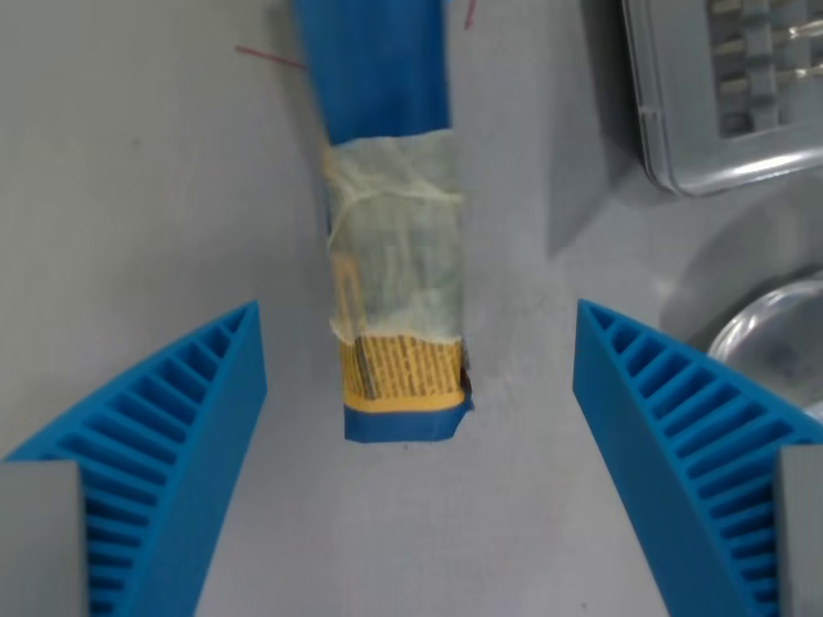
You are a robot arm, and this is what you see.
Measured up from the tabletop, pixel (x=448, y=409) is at 32 millimeters.
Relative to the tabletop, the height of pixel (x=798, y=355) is 33 millimeters.
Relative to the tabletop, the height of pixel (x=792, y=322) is 19 millimeters.
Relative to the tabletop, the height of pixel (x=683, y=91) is 16 millimeters.
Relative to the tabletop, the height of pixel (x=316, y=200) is 0 millimeters.
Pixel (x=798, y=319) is 20 millimeters above the tabletop.
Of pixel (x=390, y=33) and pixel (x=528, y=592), pixel (x=528, y=592) is lower.
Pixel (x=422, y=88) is 28 millimeters above the tabletop.
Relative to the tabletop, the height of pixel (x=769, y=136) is 16 millimeters.
